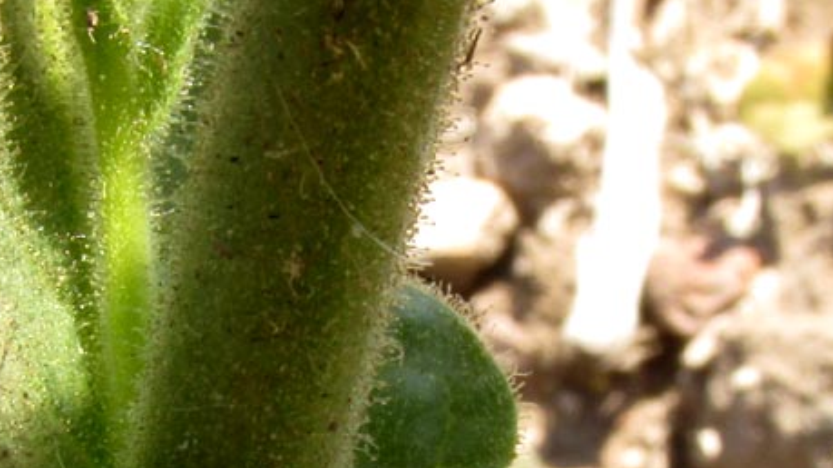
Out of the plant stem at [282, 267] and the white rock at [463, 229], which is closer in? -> The plant stem is closest.
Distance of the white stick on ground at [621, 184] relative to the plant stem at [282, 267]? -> Roughly 17 centimetres.
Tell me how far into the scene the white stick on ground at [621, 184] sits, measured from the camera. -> It's roughly 32 centimetres from the lens.
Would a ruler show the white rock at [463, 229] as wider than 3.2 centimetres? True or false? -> false
